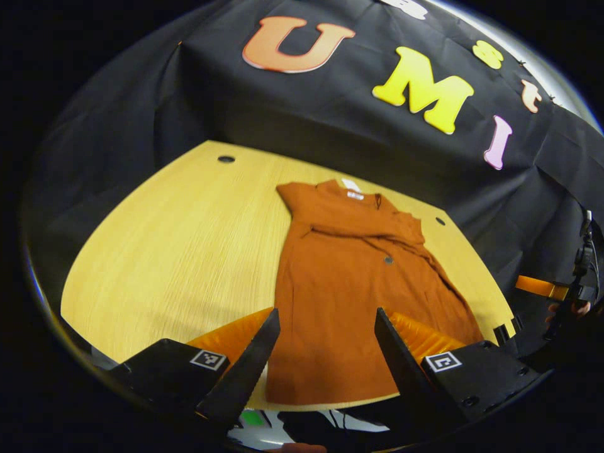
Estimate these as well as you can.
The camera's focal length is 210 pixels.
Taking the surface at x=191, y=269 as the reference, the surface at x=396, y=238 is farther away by 15.7 cm.
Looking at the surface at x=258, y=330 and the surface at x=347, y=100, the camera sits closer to the surface at x=258, y=330.
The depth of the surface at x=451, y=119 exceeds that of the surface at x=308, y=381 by 31.0 cm.
